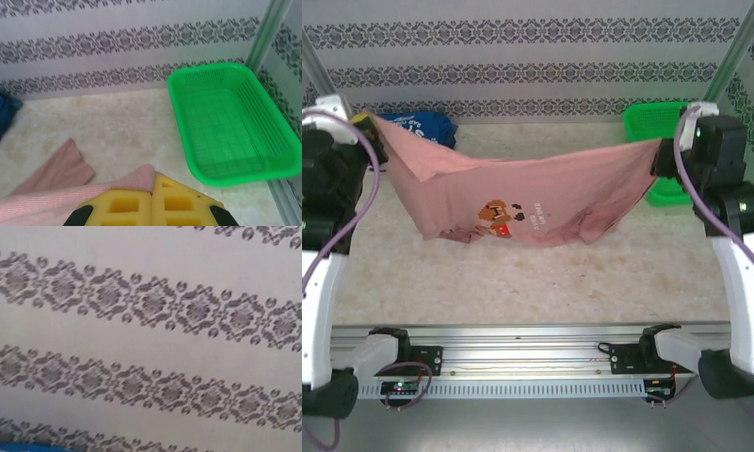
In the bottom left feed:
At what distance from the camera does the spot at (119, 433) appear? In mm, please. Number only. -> 650
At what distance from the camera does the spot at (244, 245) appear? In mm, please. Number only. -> 528
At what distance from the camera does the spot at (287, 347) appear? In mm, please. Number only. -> 599
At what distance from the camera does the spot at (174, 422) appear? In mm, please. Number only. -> 648
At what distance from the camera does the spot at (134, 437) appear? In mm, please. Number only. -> 657
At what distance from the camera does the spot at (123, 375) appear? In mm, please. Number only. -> 601
